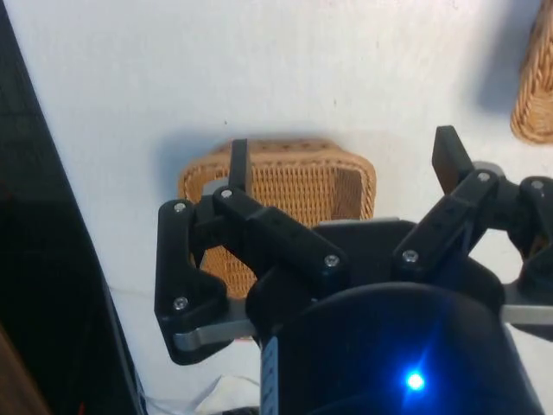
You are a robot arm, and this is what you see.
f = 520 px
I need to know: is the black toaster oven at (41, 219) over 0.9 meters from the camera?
I'd need a view that shows the black toaster oven, and this one doesn't.
